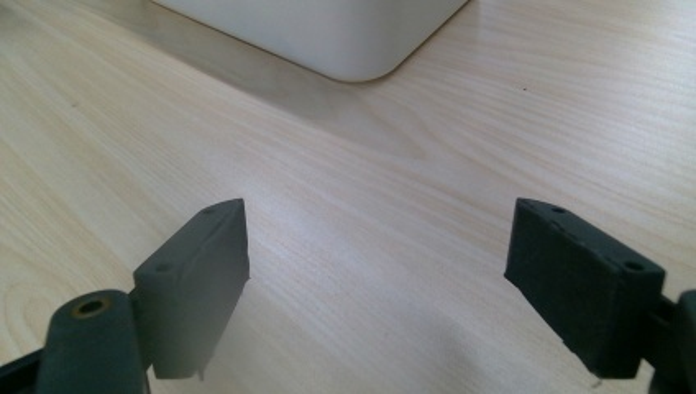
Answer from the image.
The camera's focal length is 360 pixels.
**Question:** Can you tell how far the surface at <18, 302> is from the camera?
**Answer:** ~0.152 m.

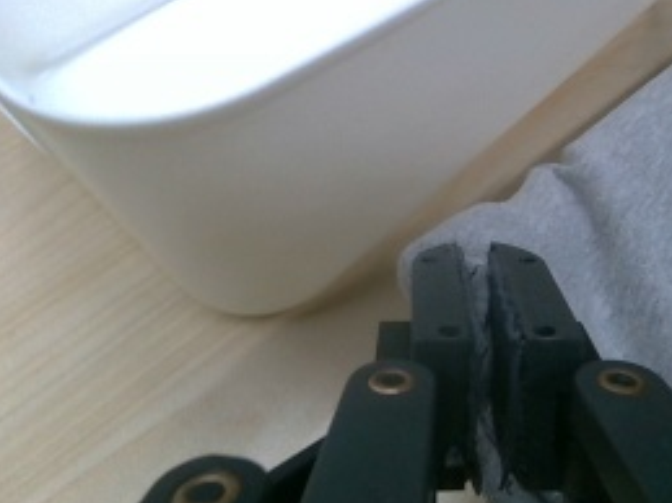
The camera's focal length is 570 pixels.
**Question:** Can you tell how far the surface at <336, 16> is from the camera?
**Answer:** ~0.275 m.

